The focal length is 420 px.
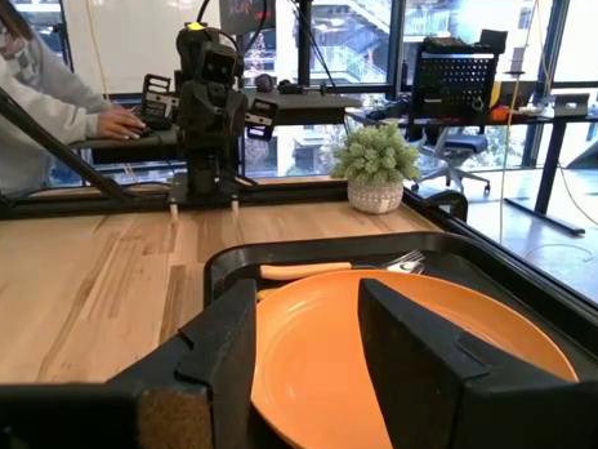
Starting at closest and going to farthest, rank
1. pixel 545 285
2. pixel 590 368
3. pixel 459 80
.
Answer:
pixel 590 368 < pixel 545 285 < pixel 459 80

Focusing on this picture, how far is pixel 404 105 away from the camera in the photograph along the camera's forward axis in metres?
2.635

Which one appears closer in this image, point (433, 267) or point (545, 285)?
point (545, 285)

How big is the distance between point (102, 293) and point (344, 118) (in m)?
0.897

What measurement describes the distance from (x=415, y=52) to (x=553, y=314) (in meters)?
2.118

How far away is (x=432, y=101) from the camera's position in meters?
2.349

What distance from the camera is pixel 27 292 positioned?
1.519 feet

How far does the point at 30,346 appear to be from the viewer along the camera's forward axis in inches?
14.48

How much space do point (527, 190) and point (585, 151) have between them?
105.4cm

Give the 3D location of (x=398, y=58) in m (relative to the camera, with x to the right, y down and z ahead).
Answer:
(0.836, -1.397, 3.564)

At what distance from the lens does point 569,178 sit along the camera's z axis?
4223mm

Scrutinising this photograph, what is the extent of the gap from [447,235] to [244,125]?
0.317 m

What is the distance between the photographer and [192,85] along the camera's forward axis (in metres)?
0.531

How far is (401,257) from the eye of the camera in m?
0.565

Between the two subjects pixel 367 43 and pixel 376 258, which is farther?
pixel 367 43

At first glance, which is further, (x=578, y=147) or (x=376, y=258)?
(x=578, y=147)

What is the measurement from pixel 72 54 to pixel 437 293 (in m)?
3.165

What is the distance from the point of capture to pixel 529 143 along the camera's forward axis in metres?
3.824

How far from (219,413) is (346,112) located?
1.184m

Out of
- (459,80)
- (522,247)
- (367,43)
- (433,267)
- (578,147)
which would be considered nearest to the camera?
(433,267)

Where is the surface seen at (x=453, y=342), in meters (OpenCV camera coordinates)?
(0.026, 0.020, 0.072)

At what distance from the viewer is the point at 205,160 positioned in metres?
0.719

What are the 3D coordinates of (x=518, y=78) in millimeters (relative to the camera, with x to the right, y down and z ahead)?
(1341, -897, 2624)
